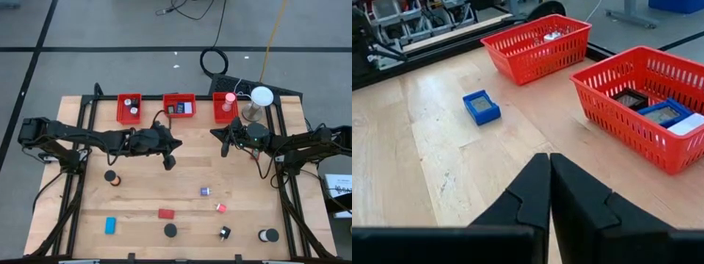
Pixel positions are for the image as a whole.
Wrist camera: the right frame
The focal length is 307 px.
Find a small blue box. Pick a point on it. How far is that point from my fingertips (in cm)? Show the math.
Where the fingertips would meet: pixel (548, 164), depth: about 10.9 cm
Small blue box: pixel (481, 108), depth: about 41.6 cm
Ahead = object depth - fingertip depth = 41.6 - 10.9 = 30.7 cm
Right of the fingertips: about -6.2 cm
Down from the fingertips: about -2.3 cm
Distance = sqrt(ahead^2 + right^2 + down^2) = sqrt(30.7^2 + (-6.2)^2 + (-2.3)^2) = 31.4 cm
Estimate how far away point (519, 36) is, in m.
0.549
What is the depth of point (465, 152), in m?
0.363
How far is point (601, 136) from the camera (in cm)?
34.3
